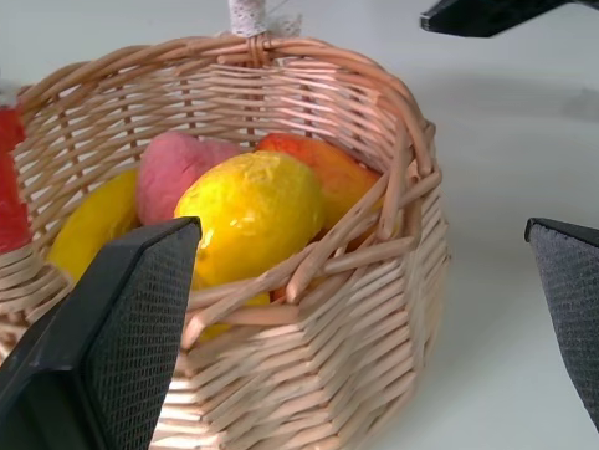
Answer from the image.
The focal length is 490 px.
The surface at (x=414, y=174) and the surface at (x=187, y=51) differ in depth, and the closer of them is the surface at (x=414, y=174).
The surface at (x=39, y=287) sits 0.12 meters from the camera.
A straight line from the surface at (x=31, y=214) to the surface at (x=387, y=255) would be 0.19 meters long.
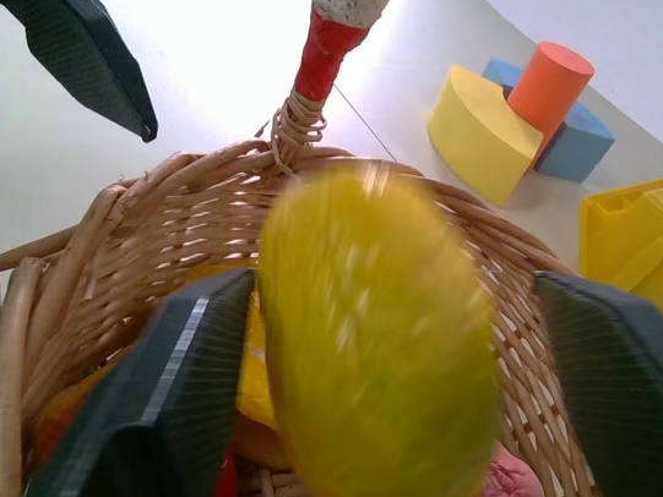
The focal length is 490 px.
The surface at (x=423, y=388) and the surface at (x=217, y=214) differ in depth, and the closer of them is the surface at (x=423, y=388).
The surface at (x=18, y=301) sits 0.11 meters from the camera.
A straight line from the surface at (x=517, y=288) to the surface at (x=42, y=42) would be 0.18 meters long.
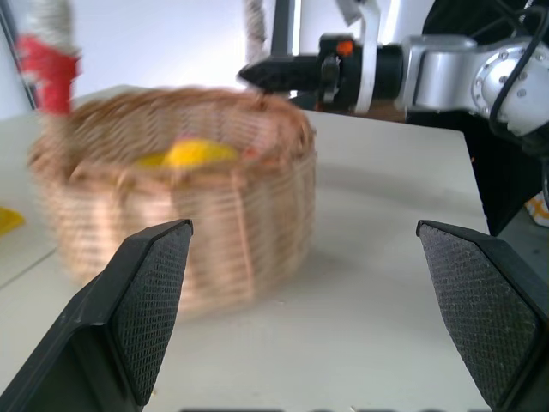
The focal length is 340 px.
The surface at (x=463, y=341) and the surface at (x=255, y=112) differ in depth, and the closer of them is the surface at (x=463, y=341).
The surface at (x=263, y=63) sits 0.26 meters from the camera.
A straight line from the surface at (x=255, y=112) to the surface at (x=463, y=341) would be 0.25 meters long.
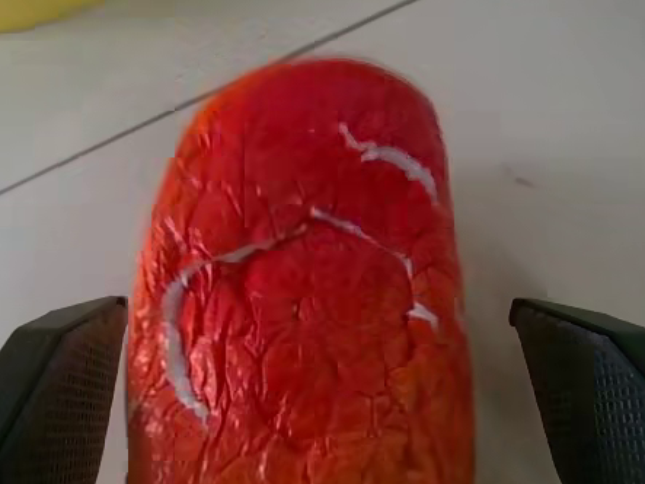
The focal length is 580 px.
The surface at (x=267, y=400) and the surface at (x=89, y=172) differ in depth, and the closer of them is the surface at (x=267, y=400).
The surface at (x=271, y=83) sits 0.09 meters from the camera.
A straight line from the surface at (x=89, y=172) to the surface at (x=267, y=400) would be 0.09 meters long.
